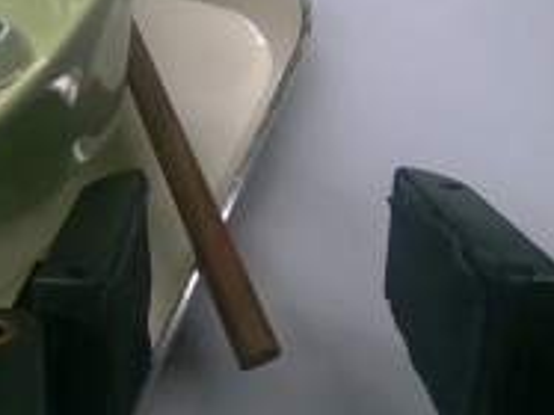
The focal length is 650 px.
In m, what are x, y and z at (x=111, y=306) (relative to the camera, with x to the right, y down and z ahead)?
(-0.018, 0.011, 0.069)

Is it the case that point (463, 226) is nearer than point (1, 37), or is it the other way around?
point (463, 226)

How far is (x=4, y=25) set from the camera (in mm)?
141

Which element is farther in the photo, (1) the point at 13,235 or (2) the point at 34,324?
(1) the point at 13,235

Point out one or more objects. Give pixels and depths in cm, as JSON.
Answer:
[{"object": "white dish", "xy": [259, 16], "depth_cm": 16.5}]

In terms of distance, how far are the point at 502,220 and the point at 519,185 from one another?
0.219ft

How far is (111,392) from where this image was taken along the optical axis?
0.069 meters

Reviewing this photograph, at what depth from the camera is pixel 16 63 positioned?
13.7 centimetres

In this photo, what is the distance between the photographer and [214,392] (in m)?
0.125

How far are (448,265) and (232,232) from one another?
68 millimetres

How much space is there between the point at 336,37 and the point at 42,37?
0.074 m

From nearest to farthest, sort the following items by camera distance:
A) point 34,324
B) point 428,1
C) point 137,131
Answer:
point 34,324 → point 137,131 → point 428,1

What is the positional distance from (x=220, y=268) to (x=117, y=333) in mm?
43

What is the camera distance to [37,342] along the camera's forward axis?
63 mm

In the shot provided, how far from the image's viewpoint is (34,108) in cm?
7.7

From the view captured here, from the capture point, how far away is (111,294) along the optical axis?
0.069m

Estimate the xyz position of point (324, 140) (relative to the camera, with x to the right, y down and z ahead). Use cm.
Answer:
(1.1, -1.6, 15.3)

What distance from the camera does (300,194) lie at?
14.6cm
